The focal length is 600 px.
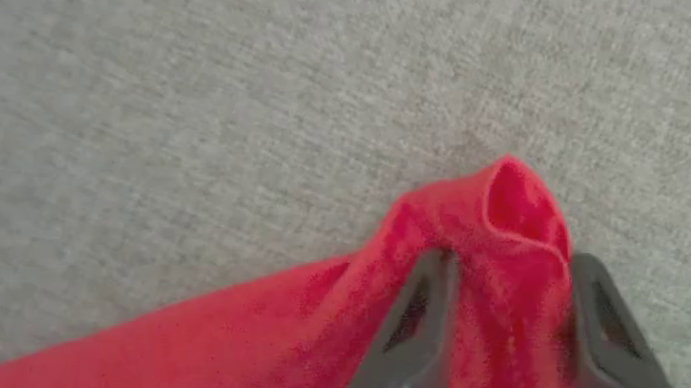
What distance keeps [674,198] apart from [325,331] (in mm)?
65

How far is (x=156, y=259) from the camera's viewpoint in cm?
10.8

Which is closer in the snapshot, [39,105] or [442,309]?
[442,309]

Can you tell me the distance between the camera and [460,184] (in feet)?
0.32

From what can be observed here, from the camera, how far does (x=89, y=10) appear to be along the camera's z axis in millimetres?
117

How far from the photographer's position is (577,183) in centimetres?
10.1

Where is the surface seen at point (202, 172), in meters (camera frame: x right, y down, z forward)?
(-0.023, -0.004, 0.109)

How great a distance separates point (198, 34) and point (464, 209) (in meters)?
0.06

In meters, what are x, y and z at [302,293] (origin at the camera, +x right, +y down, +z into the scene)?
(-0.006, 0.016, 0.100)

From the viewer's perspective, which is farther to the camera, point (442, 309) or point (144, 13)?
point (144, 13)

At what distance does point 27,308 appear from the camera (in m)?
0.11

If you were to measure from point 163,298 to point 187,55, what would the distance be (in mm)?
42

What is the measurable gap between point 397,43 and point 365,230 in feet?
0.11

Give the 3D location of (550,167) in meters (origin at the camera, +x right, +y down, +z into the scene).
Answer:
(0.036, -0.005, 0.102)

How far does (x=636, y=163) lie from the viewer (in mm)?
100

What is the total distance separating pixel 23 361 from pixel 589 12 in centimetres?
11.3

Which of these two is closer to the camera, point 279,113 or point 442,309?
point 442,309

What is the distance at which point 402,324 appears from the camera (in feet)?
0.26

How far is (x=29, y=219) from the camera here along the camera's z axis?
112mm

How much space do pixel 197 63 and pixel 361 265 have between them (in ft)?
0.15

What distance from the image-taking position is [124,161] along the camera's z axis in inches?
4.39
